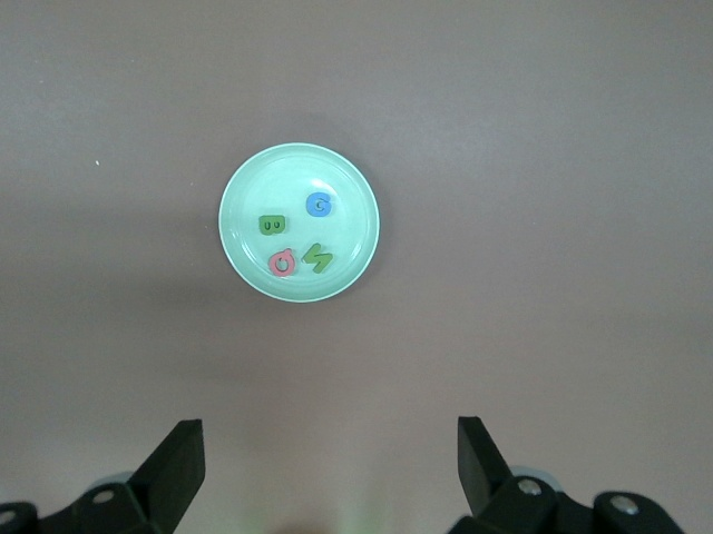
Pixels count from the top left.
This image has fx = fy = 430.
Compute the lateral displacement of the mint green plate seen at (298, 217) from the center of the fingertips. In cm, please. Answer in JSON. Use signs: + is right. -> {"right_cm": -6.4}
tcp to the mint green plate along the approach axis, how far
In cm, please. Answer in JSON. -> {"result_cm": 40.2}
